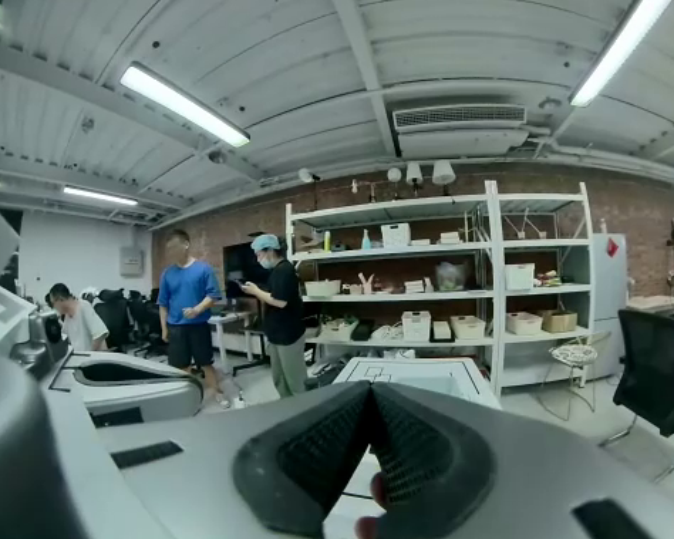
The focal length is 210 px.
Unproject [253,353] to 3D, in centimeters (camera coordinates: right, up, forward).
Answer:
(-135.4, -132.0, 325.3)

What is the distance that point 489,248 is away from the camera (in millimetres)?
1655

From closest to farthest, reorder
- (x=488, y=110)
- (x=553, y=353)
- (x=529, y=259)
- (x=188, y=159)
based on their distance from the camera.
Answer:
(x=553, y=353)
(x=488, y=110)
(x=529, y=259)
(x=188, y=159)

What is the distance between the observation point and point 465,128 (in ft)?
5.497

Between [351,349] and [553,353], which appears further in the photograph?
[351,349]

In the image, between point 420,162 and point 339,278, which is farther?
point 339,278

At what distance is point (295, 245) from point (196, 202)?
10.409ft

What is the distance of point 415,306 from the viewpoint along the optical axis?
236.1 centimetres

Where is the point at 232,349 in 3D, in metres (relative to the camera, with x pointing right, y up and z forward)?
(-1.865, -1.370, 3.534)

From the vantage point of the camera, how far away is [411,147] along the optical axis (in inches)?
81.60

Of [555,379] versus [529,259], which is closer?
[555,379]

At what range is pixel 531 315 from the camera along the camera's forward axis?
150.6cm

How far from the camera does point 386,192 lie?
101.27 inches

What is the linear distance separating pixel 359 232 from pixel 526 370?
2.440m

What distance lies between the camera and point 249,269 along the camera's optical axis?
2816mm

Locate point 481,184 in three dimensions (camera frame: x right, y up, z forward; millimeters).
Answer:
(1651, 1029, 2094)

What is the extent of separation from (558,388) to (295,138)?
4026mm

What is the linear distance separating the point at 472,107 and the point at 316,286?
7.296 feet

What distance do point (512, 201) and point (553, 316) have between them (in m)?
1.107

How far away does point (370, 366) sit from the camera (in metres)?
0.949

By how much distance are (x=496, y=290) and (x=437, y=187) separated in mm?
1419

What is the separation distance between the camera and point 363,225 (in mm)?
2631

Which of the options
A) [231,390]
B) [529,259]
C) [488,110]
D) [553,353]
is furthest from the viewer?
[231,390]
